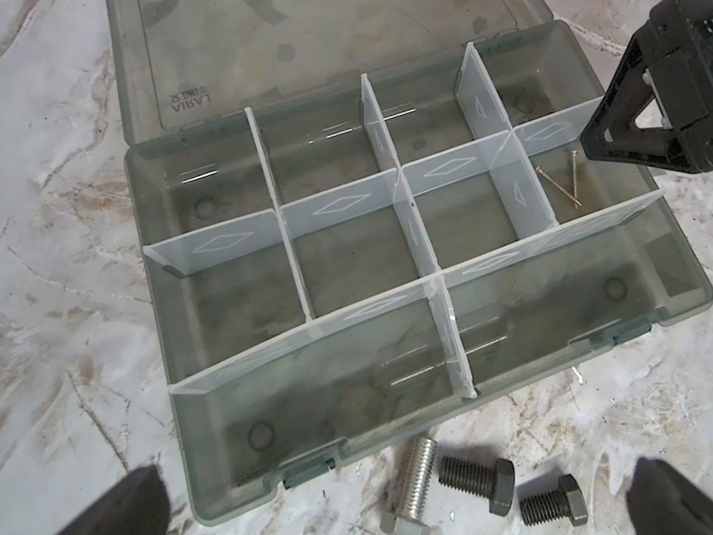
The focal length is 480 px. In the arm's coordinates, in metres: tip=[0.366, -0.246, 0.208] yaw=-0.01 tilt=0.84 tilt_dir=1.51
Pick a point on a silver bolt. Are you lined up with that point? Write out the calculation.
Silver bolt: pixel (411, 486)
Spot straight below the gripper: (379, 455)
Offset right in the picture ≈ 0.019 m
Offset up in the picture ≈ -0.017 m
Picture right, in the arm's axes = (cos(yaw), sin(yaw)) = (cos(-0.01), sin(-0.01)) = (1.000, -0.010)
Picture up, in the arm's axes = (-sin(yaw), cos(yaw)) = (0.010, 1.000)
Move = offset right × picture right + offset up × picture up = 0.019 × (1.000, -0.010) + (-0.017) × (0.010, 1.000) = (0.019, -0.017) m
New position = tip + move = (0.366, -0.246) + (0.019, -0.017) = (0.385, -0.263) m
Length of the move = √(0.019² + (-0.017)²) = 0.025 m
Lined up (within 0.02 m)? 0.025 ≥ 0.02, so no
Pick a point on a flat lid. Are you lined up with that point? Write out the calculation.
Flat lid: pixel (320, 1)
Spot straight below the gripper: (379, 455)
Offset right in the picture ≈ -0.051 m
Offset up in the picture ≈ 0.307 m
Picture right, in the arm's axes = (cos(yaw), sin(yaw)) = (cos(-0.01), sin(-0.01)) = (1.000, -0.010)
Picture up, in the arm's axes = (-sin(yaw), cos(yaw)) = (0.010, 1.000)
Move = offset right × picture right + offset up × picture up = -0.051 × (1.000, -0.010) + 0.307 × (0.010, 1.000) = (-0.048, 0.308) m
New position = tip + move = (0.366, -0.246) + (-0.048, 0.308) = (0.318, 0.062) m
Length of the move = √((-0.048)² + 0.308²) = 0.312 m
Lined up (within 0.02 m)? 0.312 ≥ 0.02, so no
